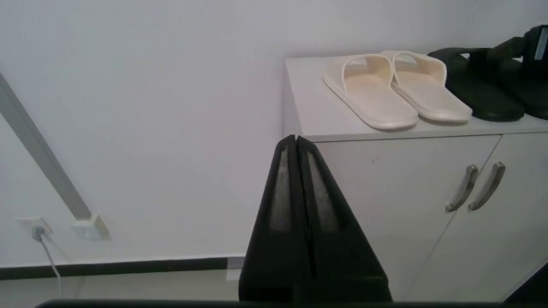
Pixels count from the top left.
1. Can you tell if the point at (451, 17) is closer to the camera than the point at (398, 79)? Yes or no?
no
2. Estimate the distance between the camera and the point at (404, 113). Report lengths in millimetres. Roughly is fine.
271 millimeters
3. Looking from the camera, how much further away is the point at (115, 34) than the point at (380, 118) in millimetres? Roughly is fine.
144 millimeters
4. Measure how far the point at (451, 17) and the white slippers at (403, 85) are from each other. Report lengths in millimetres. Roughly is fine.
228 millimeters
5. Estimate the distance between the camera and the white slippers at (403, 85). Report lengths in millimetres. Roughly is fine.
314 millimeters
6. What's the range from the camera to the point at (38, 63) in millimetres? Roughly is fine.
426 millimeters
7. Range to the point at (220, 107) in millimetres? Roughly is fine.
489 millimeters
